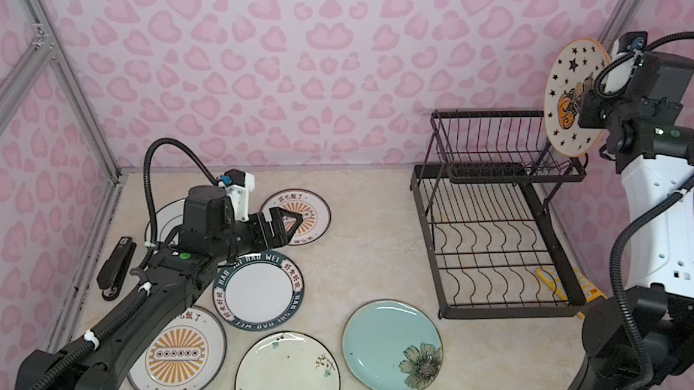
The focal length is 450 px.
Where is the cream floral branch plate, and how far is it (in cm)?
(287, 385), 85.5 cm
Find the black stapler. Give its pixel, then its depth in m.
(124, 249), 1.038 m
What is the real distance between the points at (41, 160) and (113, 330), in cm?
64.4
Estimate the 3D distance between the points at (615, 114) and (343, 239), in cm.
59.9
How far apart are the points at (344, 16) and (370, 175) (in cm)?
42.8
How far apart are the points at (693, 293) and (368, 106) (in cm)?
77.1
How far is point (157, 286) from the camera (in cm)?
57.0
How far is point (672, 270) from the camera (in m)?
0.487
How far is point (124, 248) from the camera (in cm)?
104.3
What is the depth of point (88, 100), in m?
1.092
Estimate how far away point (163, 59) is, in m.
1.018
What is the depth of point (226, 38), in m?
0.985
